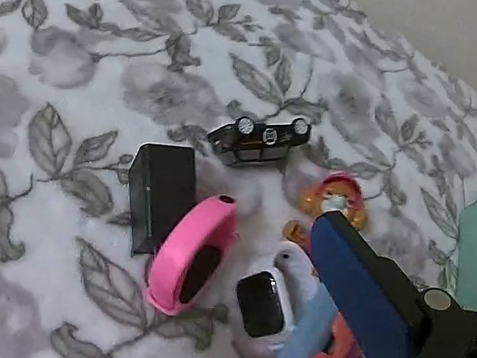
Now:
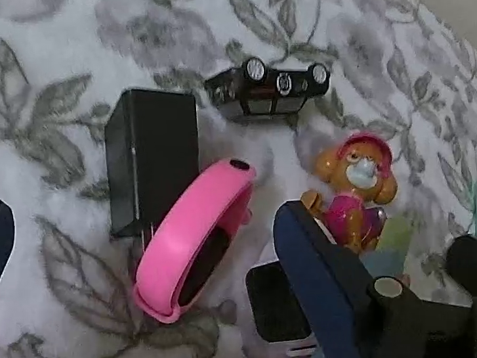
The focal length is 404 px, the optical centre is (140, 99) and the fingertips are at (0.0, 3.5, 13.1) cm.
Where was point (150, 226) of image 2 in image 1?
[158, 245]
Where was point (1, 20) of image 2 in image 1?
[47, 87]
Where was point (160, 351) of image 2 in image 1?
[166, 340]
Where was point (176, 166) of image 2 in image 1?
[178, 201]
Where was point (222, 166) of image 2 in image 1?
[212, 200]
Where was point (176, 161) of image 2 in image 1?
[178, 197]
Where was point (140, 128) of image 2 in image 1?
[153, 173]
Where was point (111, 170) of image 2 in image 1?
[133, 204]
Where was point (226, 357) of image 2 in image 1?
[218, 348]
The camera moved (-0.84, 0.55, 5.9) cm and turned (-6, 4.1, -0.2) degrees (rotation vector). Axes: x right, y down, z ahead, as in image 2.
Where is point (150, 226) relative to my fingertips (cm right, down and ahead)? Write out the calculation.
Same point in image 1: (158, 245)
Lens distortion: too large to triangulate
Depth by eye ≈ 13.3 cm
Right of the camera ≈ 0.4 cm
Down from the camera ≈ 4.4 cm
Offset = (right, down, depth) − fingertips = (0.4, 4.4, 13.3) − (0.0, 3.5, 13.1) = (0.4, 0.9, 0.2) cm
Between the fingers? yes
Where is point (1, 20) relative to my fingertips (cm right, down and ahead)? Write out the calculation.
Same point in image 1: (47, 87)
Lens distortion: too large to triangulate
Depth by eye ≈ 20.1 cm
Right of the camera ≈ -7.3 cm
Down from the camera ≈ -4.1 cm
Offset = (right, down, depth) − fingertips = (-7.3, -4.1, 20.1) − (0.0, 3.5, 13.1) = (-7.3, -7.6, 7.0) cm
Between the fingers? no
